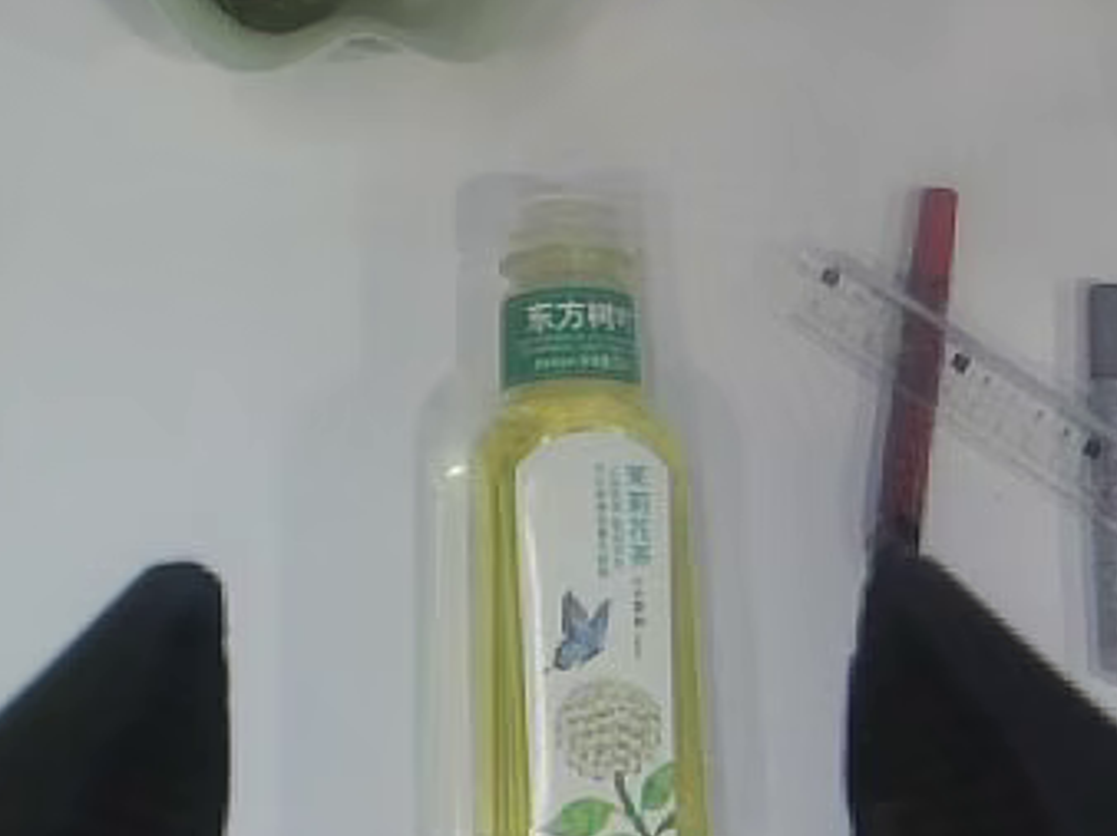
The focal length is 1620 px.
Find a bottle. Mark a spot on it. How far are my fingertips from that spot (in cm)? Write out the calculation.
Where the fingertips would meet: at (541, 673), depth ≈ 12.0 cm
Bottle: at (593, 764), depth ≈ 42.3 cm
Forward = object depth - fingertip depth = 42.3 - 12.0 = 30.3 cm
Right of the fingertips ≈ 1.9 cm
Down from the fingertips ≈ 10.3 cm
Total distance = √(forward² + right² + down²) = √(30.3² + 1.9² + 10.3²) = 32.1 cm
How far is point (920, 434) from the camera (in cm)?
51.8
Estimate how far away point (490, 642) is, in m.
0.444
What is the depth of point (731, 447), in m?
0.517
